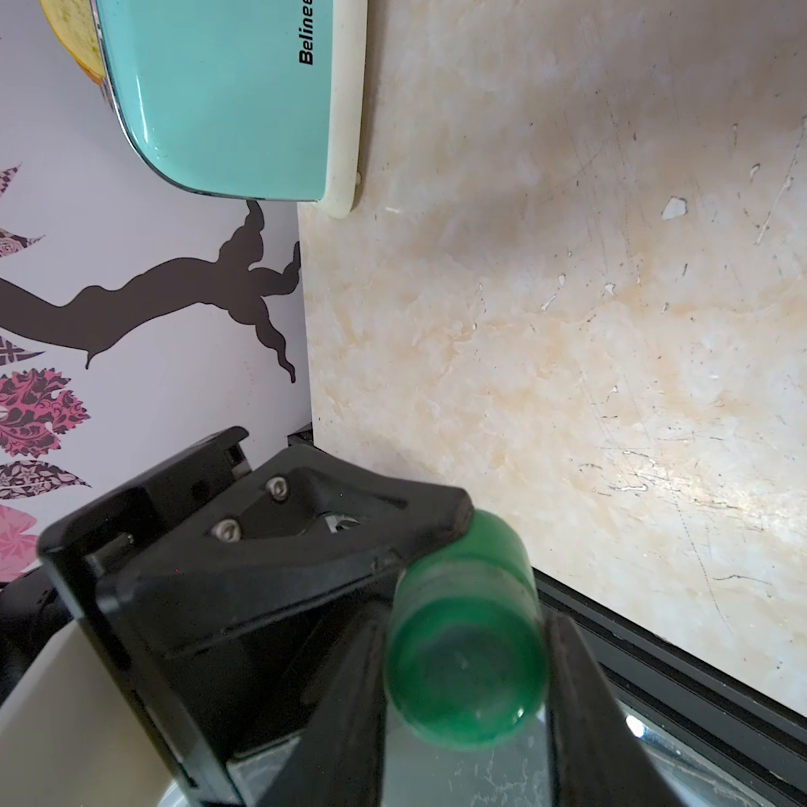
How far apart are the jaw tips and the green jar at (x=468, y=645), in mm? About 11 mm
